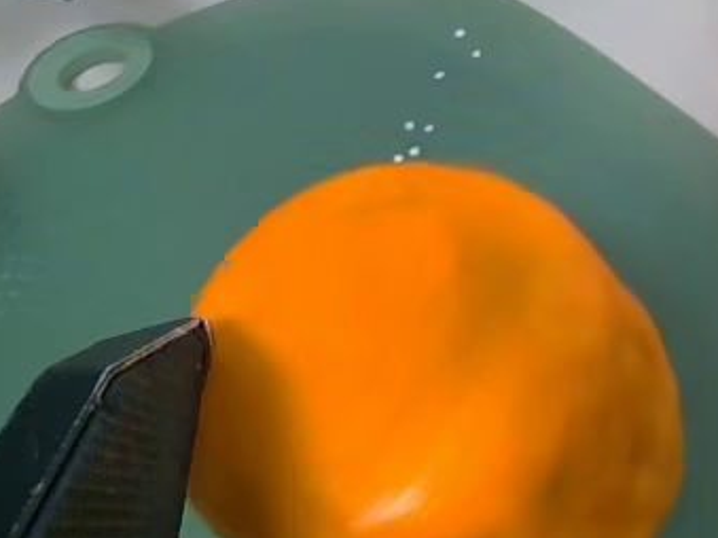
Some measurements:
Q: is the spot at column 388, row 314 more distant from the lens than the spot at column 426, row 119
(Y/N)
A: N
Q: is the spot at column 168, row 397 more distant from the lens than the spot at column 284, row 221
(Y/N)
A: N
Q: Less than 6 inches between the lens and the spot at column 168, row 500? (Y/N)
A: Y
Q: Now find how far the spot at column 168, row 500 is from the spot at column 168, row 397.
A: 0.4 inches
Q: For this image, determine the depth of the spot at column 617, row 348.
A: 3.8 inches
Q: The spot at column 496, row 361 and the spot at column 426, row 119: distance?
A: 5.0 inches
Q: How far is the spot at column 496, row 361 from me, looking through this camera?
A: 3.5 inches
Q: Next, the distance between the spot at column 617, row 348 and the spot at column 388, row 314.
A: 1.1 inches
